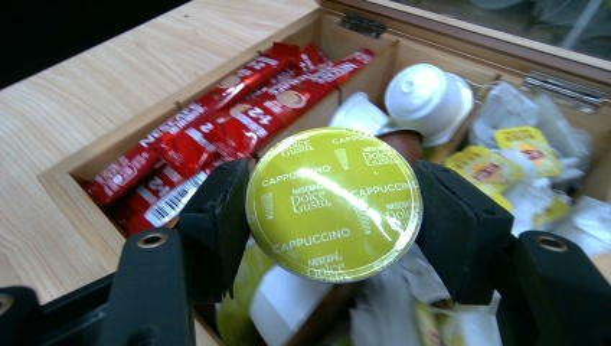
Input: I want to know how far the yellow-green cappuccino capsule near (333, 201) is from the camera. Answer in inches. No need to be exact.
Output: 3 inches
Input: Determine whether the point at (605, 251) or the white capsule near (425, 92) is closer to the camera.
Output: the point at (605, 251)
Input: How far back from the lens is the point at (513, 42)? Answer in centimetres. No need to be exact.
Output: 18 centimetres
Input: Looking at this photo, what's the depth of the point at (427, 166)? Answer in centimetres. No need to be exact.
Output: 9 centimetres
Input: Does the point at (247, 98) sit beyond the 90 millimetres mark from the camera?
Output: yes
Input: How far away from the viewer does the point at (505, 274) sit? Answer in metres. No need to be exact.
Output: 0.07 metres
